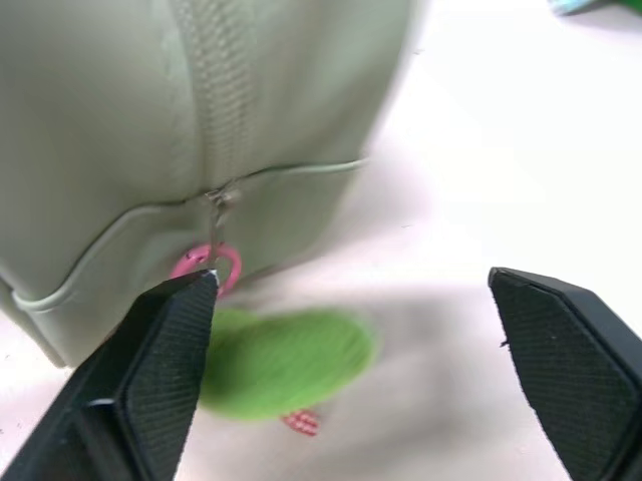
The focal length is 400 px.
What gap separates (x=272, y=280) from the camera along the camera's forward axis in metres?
0.14

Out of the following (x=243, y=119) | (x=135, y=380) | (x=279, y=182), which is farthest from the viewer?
(x=279, y=182)

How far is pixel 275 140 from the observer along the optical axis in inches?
3.60

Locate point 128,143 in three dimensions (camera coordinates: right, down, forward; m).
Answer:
(-0.035, -0.018, 0.073)

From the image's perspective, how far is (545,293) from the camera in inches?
3.05

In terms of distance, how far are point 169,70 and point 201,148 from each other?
0.059 ft

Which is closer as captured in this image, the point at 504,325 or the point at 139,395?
the point at 139,395

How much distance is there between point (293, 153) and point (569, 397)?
0.08 meters

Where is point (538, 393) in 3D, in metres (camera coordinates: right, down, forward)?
(0.045, 0.031, 0.079)

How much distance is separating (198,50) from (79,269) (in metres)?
0.05

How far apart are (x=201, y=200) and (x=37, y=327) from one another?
4.7 centimetres

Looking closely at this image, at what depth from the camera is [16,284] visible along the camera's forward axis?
79 millimetres

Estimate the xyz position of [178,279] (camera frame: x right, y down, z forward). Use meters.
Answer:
(-0.029, 0.008, 0.083)

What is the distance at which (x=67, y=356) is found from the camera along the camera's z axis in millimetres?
102

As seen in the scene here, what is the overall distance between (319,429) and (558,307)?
0.08 meters

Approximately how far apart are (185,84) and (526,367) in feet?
0.29

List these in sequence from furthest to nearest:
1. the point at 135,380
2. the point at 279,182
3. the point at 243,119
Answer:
the point at 279,182 > the point at 243,119 > the point at 135,380

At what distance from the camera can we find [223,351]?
9.3cm

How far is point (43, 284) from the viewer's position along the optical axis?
0.08 metres

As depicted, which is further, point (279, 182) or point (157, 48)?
point (279, 182)

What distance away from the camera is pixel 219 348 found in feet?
0.31

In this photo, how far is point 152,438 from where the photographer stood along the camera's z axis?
63 millimetres
